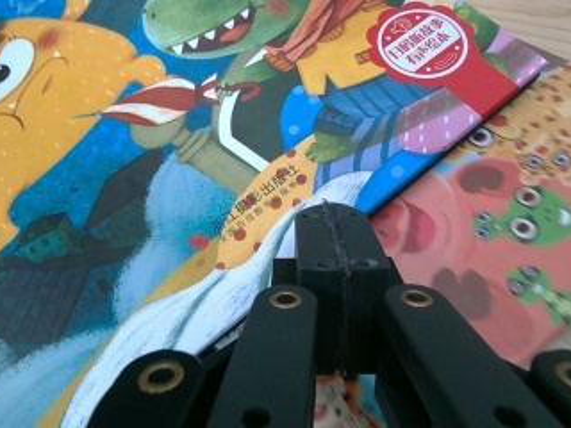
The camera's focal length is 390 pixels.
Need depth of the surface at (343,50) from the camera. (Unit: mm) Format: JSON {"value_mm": 125}
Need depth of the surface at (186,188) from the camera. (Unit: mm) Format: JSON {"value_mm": 103}
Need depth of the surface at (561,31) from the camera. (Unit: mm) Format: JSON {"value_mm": 167}
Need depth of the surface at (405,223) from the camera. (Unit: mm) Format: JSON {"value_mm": 115}
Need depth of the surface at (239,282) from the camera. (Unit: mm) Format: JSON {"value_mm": 91}
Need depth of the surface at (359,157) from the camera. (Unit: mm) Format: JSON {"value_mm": 103}
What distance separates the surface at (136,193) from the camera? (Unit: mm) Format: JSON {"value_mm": 104}
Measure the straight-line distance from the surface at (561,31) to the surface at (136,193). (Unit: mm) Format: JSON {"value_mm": 190}
